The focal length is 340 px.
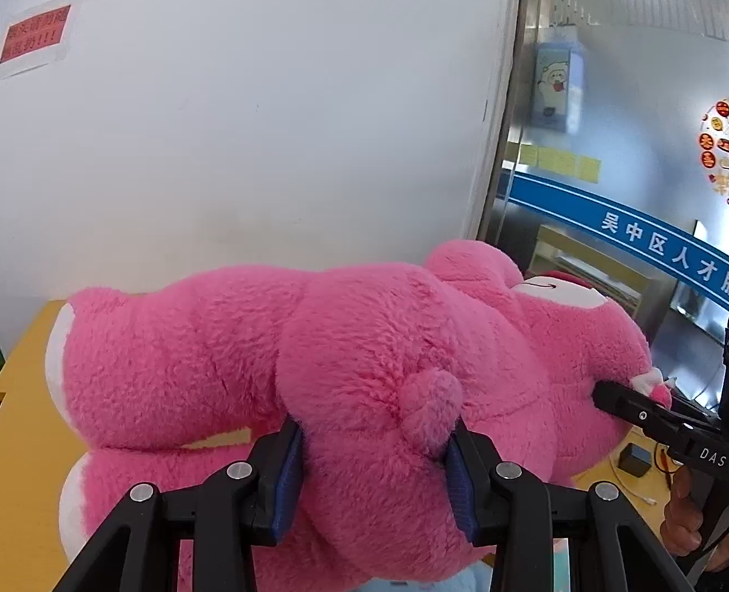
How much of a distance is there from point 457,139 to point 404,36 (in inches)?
14.41

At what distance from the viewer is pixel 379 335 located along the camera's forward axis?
4.31 inches

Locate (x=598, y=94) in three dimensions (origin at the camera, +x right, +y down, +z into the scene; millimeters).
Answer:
(681, -613, 697)

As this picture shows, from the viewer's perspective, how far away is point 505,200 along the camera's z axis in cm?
108.5

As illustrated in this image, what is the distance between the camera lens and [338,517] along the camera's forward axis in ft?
0.34

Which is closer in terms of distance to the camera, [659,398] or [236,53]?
[659,398]

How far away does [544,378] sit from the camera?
0.498ft

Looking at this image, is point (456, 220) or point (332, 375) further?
point (456, 220)

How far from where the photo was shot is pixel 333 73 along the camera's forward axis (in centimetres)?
73.5

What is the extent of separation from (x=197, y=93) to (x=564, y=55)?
3.558ft

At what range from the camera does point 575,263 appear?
0.87 meters

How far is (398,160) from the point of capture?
3.002 feet

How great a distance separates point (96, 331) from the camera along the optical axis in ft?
0.36

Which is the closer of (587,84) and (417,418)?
(417,418)

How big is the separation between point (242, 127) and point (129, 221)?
0.36 metres

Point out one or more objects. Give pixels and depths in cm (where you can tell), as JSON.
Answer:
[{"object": "yellow table", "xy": [12, 433]}, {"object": "big pink plush bear", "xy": [366, 333], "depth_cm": 11.0}, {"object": "small dark block", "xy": [633, 457], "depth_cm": 42.5}]

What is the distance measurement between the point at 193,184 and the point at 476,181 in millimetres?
854

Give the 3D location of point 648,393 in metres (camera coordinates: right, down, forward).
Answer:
(0.169, 0.055, 0.144)
